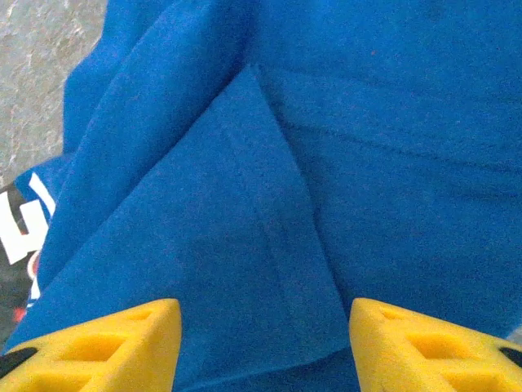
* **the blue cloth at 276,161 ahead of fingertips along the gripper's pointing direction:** 36 millimetres
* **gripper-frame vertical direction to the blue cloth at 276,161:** up
